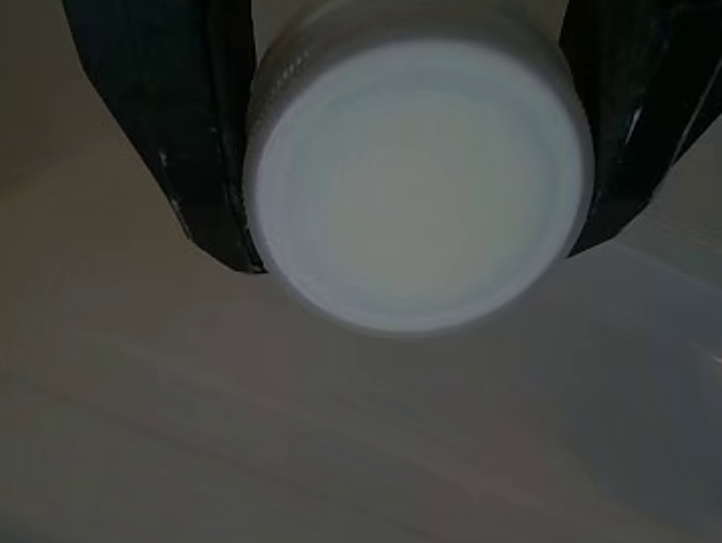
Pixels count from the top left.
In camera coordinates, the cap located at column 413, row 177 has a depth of 7.8 centimeters.
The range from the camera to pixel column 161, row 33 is 6.9 centimeters.
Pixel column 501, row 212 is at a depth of 8.1 centimeters.
